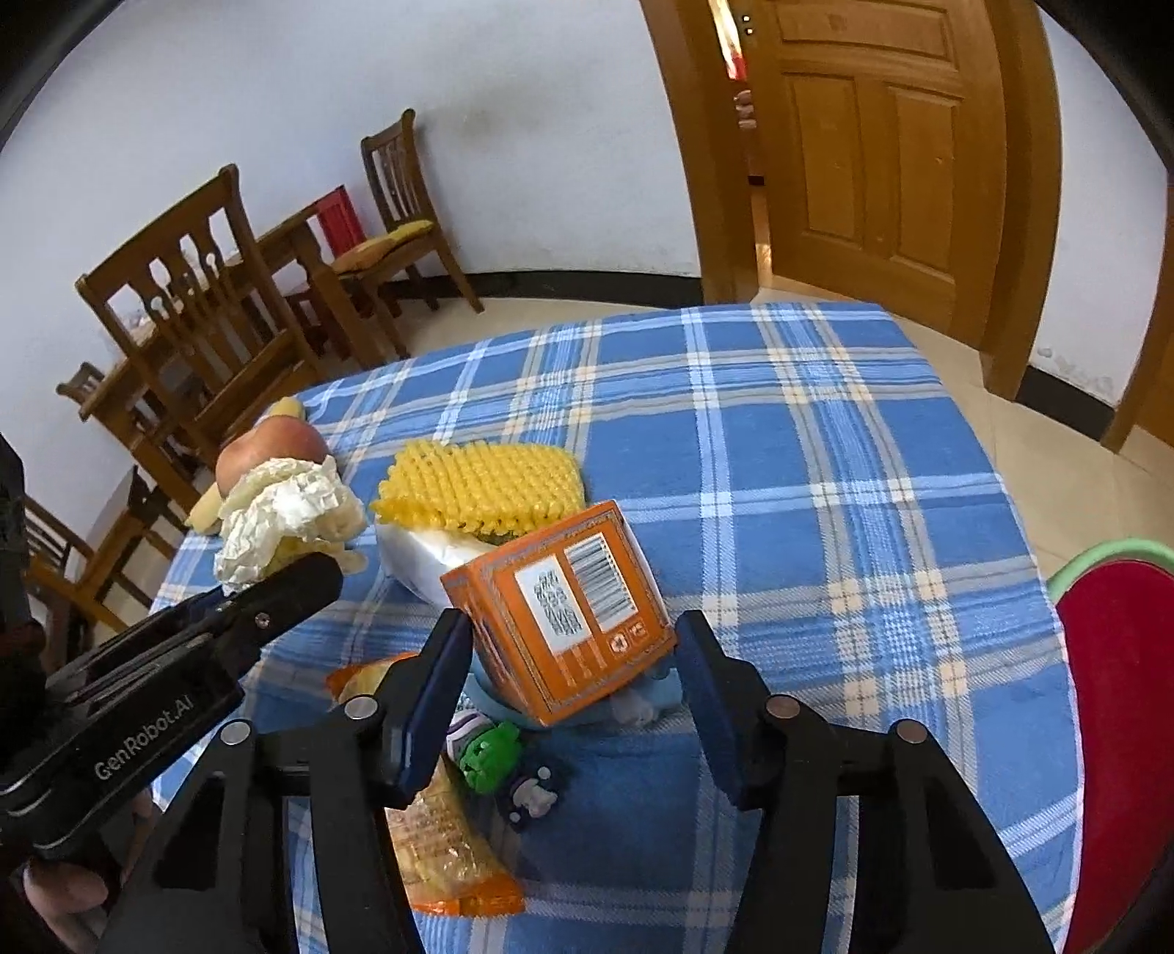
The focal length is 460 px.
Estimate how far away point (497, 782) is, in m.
0.12
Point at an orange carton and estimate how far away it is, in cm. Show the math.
Position in the image: (564, 607)
Endpoints: (525, 535), (607, 695)
Size in pixels = √((607 − 525)² + (695 − 535)²) = 180 px
Physical size ≈ 4.6 cm
Depth = focal length × physical size ÷ size in pixels = 460 × 4.6 ÷ 180 = 11.8 cm
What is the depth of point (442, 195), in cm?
142.6
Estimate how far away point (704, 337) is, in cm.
25.9
